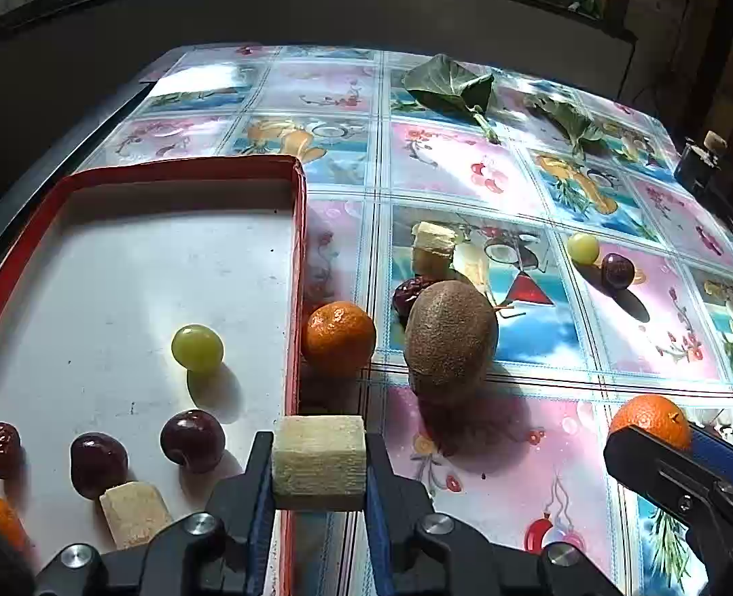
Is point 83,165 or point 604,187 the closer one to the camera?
point 83,165

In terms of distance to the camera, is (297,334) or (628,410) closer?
(628,410)

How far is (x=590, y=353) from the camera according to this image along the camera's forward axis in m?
0.23

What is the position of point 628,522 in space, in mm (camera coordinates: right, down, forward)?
(139, 109, 162)

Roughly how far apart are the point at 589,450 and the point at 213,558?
0.19 meters

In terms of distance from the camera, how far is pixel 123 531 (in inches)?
4.63

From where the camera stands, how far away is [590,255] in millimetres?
271

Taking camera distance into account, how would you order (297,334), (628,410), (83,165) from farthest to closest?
(83,165)
(297,334)
(628,410)

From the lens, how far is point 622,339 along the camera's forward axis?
0.24 m

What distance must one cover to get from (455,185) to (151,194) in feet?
0.78

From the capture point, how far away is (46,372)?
180 millimetres

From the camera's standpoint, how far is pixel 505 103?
18.44 inches

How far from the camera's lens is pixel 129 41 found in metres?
1.01

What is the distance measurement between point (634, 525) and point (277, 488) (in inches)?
7.41

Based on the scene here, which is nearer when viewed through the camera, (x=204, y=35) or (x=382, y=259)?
(x=382, y=259)

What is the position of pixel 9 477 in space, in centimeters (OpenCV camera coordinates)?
(-17.2, 8.4, 13.4)

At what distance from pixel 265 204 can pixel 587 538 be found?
0.930ft

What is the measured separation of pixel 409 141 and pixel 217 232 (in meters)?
0.20

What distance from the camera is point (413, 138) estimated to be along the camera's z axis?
0.38 metres

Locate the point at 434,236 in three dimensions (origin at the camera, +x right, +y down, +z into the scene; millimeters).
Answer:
(39, -35, 239)

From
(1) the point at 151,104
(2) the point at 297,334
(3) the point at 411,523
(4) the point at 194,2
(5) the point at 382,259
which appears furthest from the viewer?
(4) the point at 194,2

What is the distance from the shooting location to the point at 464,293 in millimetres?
196

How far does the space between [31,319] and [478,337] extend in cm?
26.1
